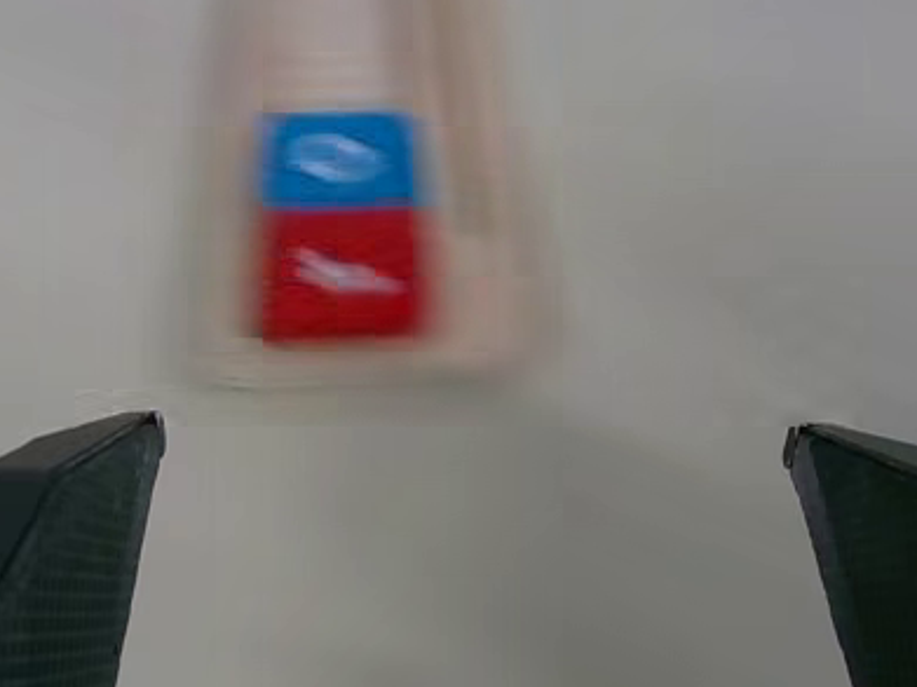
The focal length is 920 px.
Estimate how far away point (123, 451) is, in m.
0.089
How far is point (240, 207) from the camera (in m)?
0.216
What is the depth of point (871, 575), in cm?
8.4
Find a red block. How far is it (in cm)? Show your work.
Position in the image: (343, 277)
Edge pixels: (263, 276), (422, 274)
Size in the image = sqrt((422 - 263)^2 + (276 - 274)^2) = 159 px
Actual size: about 3.4 cm
Distance from the camera = focal length * actual size / size in the image = 920 * 3.4 / 159 = 19.7 cm
